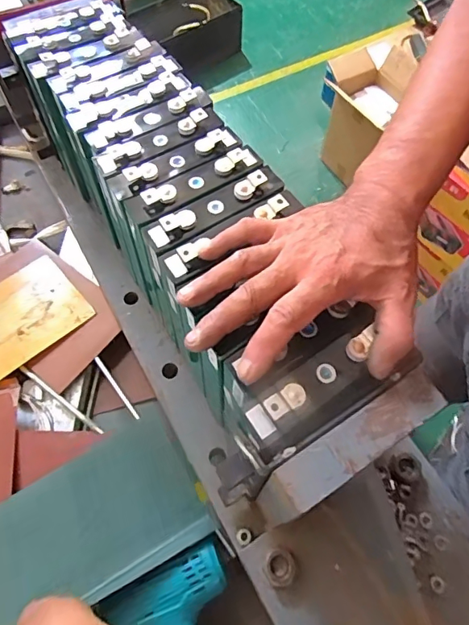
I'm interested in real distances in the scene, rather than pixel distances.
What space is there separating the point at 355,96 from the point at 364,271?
1397mm

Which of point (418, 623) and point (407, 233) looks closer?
point (407, 233)

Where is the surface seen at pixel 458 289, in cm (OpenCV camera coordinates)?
(30.6, -3.9, 64.2)

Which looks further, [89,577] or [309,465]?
[89,577]

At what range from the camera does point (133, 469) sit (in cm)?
55.0

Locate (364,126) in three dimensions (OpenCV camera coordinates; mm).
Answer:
(394, -568, 1325)

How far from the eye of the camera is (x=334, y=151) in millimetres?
1568

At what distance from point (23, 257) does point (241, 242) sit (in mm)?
448

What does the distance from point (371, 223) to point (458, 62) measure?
14.1cm

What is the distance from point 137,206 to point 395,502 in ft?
1.204

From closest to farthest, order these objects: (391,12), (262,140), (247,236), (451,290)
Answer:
1. (247,236)
2. (451,290)
3. (262,140)
4. (391,12)

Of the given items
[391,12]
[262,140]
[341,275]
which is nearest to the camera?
[341,275]

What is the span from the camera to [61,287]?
0.659m

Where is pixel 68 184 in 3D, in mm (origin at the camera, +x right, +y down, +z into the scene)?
(-248, -199, 678)

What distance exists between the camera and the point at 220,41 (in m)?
1.849

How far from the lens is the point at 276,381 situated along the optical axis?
344 millimetres

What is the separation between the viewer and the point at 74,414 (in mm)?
598

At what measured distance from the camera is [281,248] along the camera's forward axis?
1.134 feet

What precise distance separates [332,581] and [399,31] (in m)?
2.216

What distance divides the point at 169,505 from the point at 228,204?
0.324 metres

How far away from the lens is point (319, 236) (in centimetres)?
33.7

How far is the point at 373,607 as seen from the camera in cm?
44.5

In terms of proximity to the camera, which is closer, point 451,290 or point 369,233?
point 369,233
